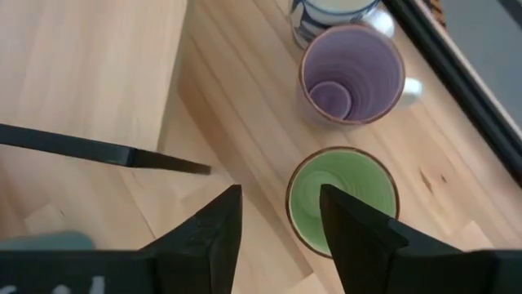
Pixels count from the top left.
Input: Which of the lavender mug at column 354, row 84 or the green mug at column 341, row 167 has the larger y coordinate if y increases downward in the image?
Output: The green mug
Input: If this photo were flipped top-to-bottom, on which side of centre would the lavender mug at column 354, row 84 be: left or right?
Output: Right
